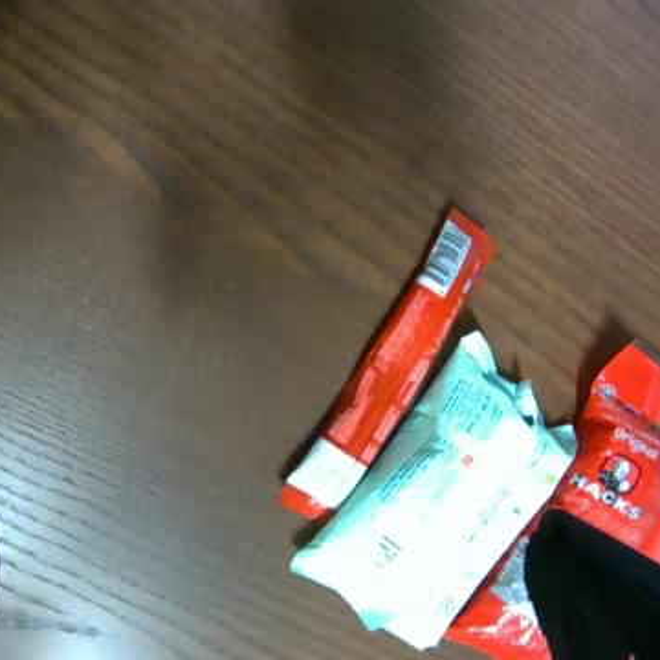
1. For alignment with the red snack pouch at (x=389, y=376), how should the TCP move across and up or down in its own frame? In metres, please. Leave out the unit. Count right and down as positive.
(0.060, 0.064)
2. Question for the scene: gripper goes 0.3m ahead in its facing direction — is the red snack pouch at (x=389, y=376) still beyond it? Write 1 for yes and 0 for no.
0
